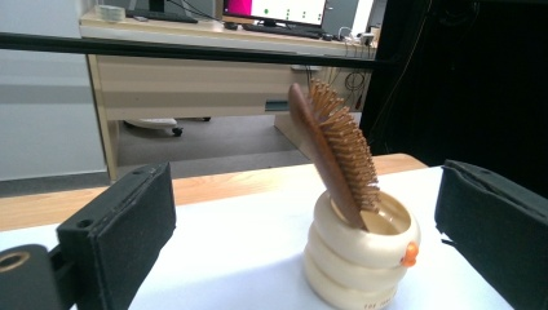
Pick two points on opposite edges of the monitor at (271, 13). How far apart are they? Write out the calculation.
Physical size ≈ 61.8 cm
Edges: (222, 13), (322, 13)
Size in the image = 322 - 222 = 100 px
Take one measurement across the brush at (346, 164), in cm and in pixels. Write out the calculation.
Physical size ≈ 10.6 cm
Edges: (309, 92), (370, 210)
Size in the image = √((370 - 309)² + (210 - 92)²) = 133 px
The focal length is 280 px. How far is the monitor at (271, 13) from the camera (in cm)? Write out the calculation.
Distance from the camera = focal length · physical size / size in the image = 280 · 61.8 / 100 = 173.0 cm
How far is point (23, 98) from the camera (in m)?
1.075
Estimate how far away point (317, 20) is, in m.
1.751
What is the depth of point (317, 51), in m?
1.484
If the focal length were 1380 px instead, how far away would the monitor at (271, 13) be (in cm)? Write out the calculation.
Distance from the camera = focal length · physical size / size in the image = 1380 · 61.8 / 100 = 852.8 cm
